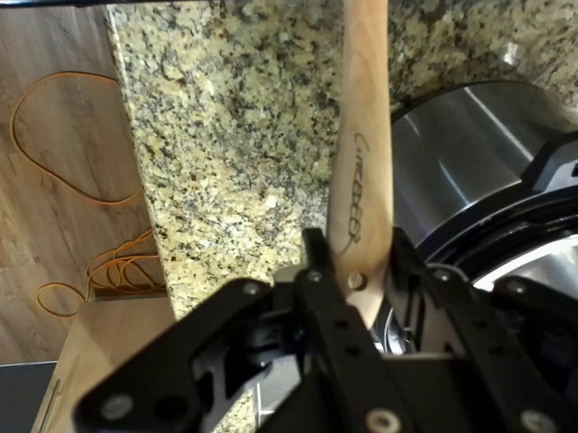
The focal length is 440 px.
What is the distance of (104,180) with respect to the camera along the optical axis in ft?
4.726

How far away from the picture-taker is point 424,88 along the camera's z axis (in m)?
0.418

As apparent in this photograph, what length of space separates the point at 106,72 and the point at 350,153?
1267mm

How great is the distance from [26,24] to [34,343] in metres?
1.372

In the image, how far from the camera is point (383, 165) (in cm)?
15.8

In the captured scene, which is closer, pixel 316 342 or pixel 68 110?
pixel 316 342

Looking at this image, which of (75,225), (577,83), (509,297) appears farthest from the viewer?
(75,225)

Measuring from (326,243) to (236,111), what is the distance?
290mm

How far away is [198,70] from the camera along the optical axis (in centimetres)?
38.8

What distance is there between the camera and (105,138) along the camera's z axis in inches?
53.29

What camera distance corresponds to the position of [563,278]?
36.8 cm

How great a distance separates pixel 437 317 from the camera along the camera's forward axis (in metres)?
0.111

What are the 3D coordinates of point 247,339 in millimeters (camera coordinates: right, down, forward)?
(-11, 32, 116)

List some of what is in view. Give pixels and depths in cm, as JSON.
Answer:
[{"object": "granite counter", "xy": [226, 120], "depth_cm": 41.8}, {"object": "floor", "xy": [9, 240], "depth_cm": 155.3}]

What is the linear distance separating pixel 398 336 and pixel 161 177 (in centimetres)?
27.6

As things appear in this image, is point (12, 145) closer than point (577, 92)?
No

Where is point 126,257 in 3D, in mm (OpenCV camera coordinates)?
(-607, 152, 1634)

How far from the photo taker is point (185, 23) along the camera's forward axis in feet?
1.194
